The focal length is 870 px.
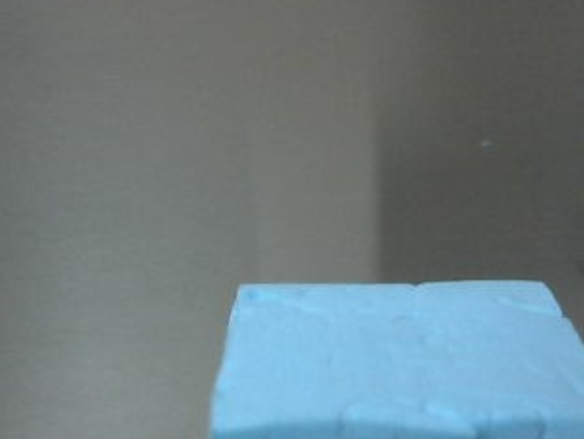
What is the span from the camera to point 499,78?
227 millimetres

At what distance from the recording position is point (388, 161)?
0.23 m

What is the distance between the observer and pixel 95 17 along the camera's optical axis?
23.2 cm

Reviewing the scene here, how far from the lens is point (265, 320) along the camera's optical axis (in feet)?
0.50

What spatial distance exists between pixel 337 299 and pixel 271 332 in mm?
17

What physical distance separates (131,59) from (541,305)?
130 mm

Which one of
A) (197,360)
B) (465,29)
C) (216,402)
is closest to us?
(216,402)

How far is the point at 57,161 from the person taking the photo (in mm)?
241

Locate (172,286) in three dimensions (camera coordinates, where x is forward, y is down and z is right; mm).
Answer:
(246, 19, -33)

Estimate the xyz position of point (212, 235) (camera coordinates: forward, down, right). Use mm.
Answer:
(242, 4, -22)

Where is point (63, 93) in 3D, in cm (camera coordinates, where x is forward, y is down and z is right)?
(23.7, -3.4, -6.1)

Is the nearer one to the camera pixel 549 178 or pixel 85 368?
pixel 549 178

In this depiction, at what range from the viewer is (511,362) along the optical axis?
0.14m

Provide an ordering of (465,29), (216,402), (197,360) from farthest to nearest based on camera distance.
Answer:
(197,360), (465,29), (216,402)

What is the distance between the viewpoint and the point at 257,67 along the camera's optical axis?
0.760 feet

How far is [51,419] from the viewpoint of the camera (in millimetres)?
256

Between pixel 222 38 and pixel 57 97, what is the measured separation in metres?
0.05

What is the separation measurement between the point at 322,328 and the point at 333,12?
4.19 inches

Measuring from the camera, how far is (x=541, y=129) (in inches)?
9.03

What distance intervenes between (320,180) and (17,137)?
0.271 feet

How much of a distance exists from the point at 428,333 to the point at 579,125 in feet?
0.35

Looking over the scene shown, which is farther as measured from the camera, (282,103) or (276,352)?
(282,103)

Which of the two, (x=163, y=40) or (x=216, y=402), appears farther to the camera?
(x=163, y=40)
